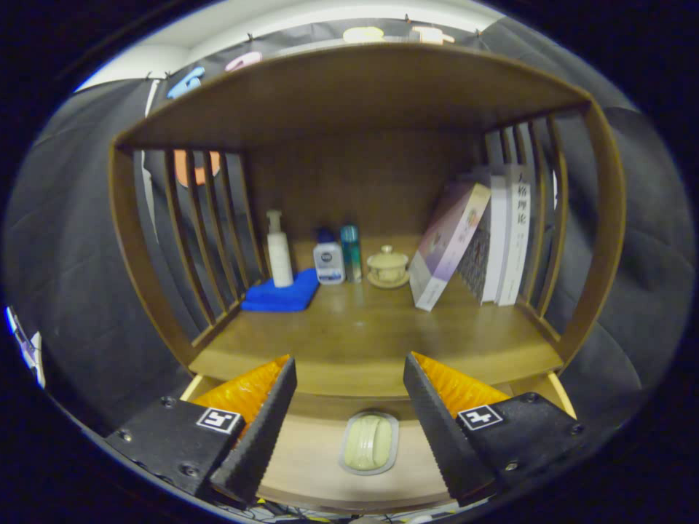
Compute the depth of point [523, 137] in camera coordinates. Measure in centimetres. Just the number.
22.3
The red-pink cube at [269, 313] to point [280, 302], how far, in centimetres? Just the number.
Red-pink cube not visible
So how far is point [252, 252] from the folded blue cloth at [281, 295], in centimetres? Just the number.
16.0
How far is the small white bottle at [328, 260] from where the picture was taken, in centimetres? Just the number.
47.7
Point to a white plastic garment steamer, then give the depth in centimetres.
Not visible
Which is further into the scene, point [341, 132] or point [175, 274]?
point [175, 274]
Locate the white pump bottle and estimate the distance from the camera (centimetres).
[278, 251], 47.6 cm
